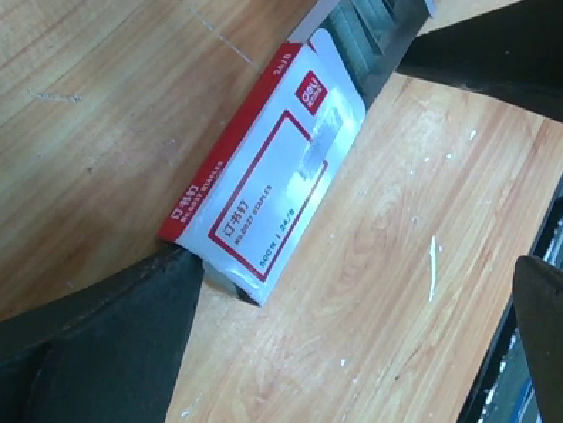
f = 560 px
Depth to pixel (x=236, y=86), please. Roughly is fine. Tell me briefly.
Maybe 0.16 metres.
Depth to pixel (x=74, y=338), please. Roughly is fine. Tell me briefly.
Maybe 0.09 metres.
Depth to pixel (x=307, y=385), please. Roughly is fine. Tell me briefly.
Maybe 0.21 metres.
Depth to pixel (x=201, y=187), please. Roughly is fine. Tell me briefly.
Maybe 0.15 metres.
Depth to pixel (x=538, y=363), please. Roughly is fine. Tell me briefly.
Maybe 0.12 metres.
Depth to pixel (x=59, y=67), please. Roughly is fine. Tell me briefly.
Maybe 0.12 metres.
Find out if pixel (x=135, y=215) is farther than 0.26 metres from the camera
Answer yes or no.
no
